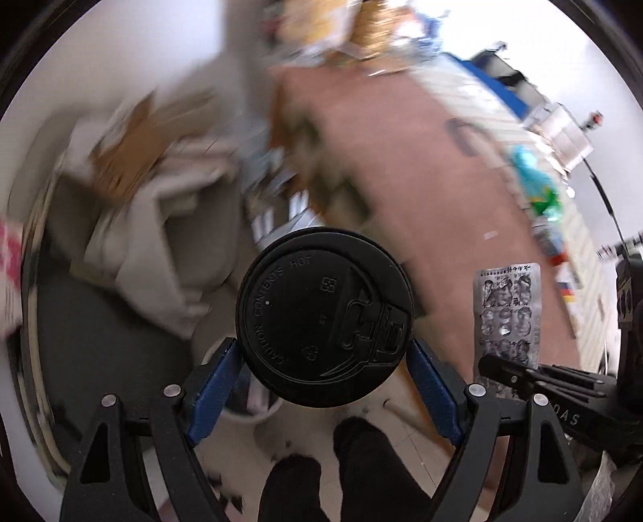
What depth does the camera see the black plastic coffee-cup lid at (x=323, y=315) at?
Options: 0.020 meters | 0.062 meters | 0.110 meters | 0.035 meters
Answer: 0.110 meters
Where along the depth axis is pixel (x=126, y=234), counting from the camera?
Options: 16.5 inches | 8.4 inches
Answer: 16.5 inches
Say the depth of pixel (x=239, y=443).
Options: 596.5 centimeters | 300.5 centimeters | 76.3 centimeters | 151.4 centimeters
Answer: 76.3 centimeters
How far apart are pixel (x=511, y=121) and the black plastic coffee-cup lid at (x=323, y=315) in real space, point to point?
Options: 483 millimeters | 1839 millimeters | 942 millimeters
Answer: 942 millimeters
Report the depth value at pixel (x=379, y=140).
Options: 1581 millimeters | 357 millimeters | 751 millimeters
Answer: 357 millimeters
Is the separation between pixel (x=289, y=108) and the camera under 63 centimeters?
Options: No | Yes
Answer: Yes
